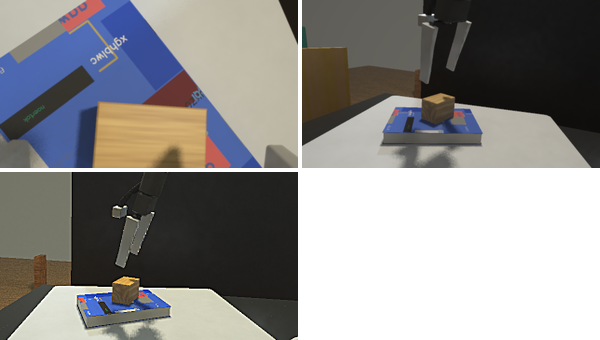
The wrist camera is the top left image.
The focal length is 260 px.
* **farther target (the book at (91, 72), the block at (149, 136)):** The book
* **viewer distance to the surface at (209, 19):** 277 mm
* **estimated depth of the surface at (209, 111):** 235 mm
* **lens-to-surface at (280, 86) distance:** 282 mm
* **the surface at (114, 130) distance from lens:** 166 mm
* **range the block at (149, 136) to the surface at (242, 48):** 164 mm
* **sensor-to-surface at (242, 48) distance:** 279 mm
